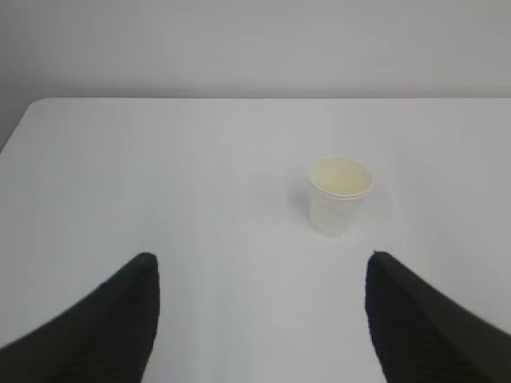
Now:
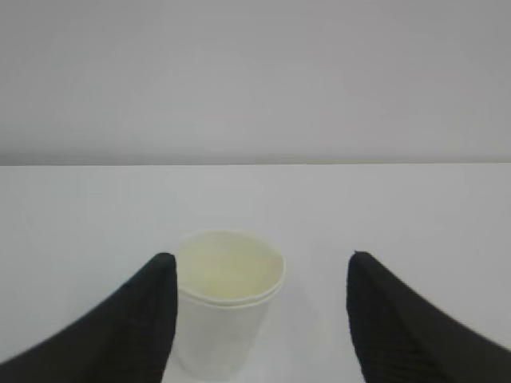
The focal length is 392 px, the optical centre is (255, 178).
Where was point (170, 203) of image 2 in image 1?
[302, 130]
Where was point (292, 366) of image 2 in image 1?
[374, 234]
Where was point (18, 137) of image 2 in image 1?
[204, 80]
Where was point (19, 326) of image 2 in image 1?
[230, 198]
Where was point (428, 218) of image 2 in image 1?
[502, 149]
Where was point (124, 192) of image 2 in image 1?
[272, 121]
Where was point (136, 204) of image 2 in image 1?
[280, 130]
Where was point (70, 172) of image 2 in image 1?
[237, 105]
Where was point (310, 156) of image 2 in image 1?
[412, 91]
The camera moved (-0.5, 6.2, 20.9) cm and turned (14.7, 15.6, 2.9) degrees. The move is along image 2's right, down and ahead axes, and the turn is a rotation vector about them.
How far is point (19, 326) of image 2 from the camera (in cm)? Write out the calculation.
In image 1: (230, 198)
Lens distortion: small
Corrected for the turn = (230, 198) rotated by (-14.7, -15.6, -2.9) degrees = (117, 312)
Disparity in x = 117 - 19 = 98 px
Pixels from centre = 117 - 255 = -138 px
Depth = (focal length * move right - pixels from centre * move ahead) / disparity = (392 * (-0.5) - (-138) * 20.9) / 98 = (-196 - (-2884.2)) / 98 = 2688.2 / 98 = 27.4 cm
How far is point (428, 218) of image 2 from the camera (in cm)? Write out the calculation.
In image 1: (502, 149)
Lens distortion: small
Corrected for the turn = (502, 149) rotated by (-14.7, -15.6, -2.9) degrees = (374, 240)
Disparity in x = 374 - 428 = -54 px
Pixels from centre = 374 - 255 = 119 px
Depth = (focal length * move right - pixels from centre * move ahead) / disparity = (392 * (-0.5) - 119 * 20.9) / (-54) = (-196 - 2487.1) / (-54) = -2683.1 / (-54) = 49.7 cm
